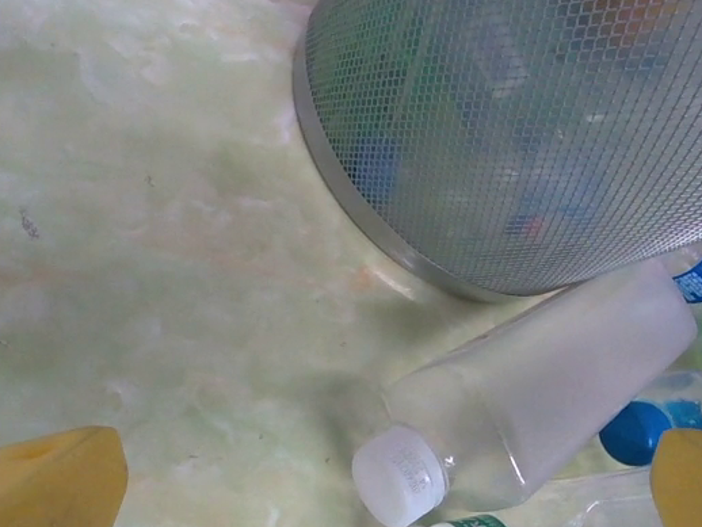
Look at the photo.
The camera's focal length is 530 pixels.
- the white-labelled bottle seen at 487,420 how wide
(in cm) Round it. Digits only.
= 6
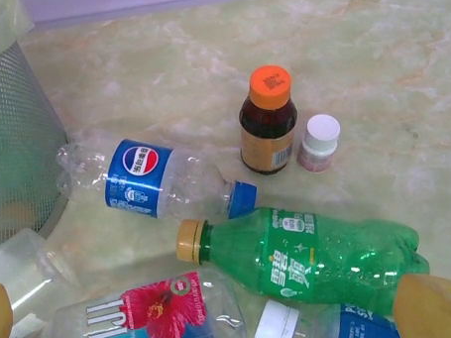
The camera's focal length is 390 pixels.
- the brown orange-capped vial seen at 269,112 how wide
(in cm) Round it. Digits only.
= 4
